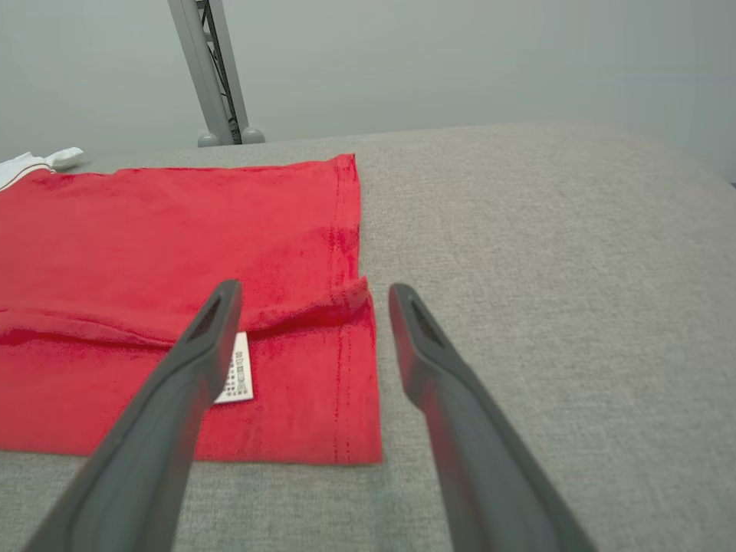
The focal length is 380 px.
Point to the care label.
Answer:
(236, 375)

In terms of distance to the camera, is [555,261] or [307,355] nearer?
[307,355]

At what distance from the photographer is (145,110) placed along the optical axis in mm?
566

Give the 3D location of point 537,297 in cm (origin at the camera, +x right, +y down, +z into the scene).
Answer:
(8.9, 1.1, 21.2)

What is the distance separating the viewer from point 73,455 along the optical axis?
0.144 meters

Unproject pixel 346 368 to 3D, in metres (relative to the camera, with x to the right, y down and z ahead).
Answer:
(-0.010, 0.042, 0.173)

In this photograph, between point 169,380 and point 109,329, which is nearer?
point 169,380

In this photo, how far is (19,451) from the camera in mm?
143

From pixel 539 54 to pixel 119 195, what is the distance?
615 millimetres

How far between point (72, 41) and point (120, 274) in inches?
20.24

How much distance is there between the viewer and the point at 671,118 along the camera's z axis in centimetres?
68.0

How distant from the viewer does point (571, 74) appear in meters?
0.615

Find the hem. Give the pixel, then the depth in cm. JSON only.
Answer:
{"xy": [363, 368], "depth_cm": 17.4}

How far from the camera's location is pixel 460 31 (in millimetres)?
554

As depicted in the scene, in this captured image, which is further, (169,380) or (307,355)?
(307,355)

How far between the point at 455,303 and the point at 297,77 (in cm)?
51.8

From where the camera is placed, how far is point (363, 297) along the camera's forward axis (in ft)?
0.624

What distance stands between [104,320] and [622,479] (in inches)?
9.57

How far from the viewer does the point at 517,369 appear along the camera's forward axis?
0.599 ft
